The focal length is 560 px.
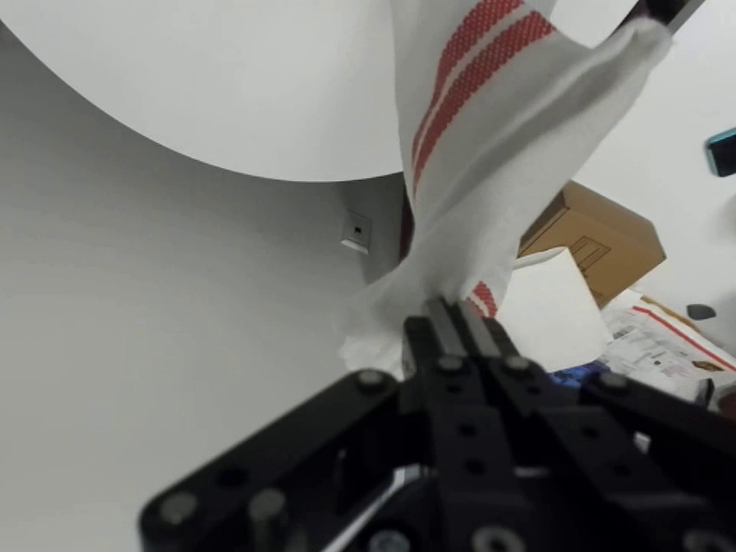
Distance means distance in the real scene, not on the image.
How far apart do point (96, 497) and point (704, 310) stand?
1006 millimetres

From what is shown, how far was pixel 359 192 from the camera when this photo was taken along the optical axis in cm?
138.9

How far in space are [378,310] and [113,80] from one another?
0.793m

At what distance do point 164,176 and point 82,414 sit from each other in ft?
1.767

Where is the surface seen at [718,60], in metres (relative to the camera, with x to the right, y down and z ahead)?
(0.426, -0.263, 0.706)

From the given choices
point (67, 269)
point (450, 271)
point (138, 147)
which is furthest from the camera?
point (138, 147)

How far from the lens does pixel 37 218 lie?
954mm

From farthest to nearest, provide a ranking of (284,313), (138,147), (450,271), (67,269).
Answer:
(138,147), (284,313), (67,269), (450,271)

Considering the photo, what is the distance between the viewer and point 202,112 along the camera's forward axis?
2.723 ft

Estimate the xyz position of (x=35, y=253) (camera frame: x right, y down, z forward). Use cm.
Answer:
(-55.2, -3.8, 90.9)

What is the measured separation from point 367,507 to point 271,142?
2.606 feet

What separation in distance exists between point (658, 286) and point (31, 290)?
3.374 ft

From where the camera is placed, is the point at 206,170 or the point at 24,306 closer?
the point at 24,306

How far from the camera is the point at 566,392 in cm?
12.6

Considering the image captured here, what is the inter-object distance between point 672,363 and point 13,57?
1472 mm

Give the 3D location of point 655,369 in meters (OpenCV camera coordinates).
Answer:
(0.548, 0.179, 1.100)

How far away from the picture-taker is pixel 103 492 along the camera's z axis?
28.65 inches

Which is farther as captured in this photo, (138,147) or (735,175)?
(138,147)

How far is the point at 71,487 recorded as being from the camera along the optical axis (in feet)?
2.348

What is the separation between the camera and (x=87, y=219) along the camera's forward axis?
99.8cm

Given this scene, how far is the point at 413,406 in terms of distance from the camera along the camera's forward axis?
123 millimetres

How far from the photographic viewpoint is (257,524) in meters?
0.086
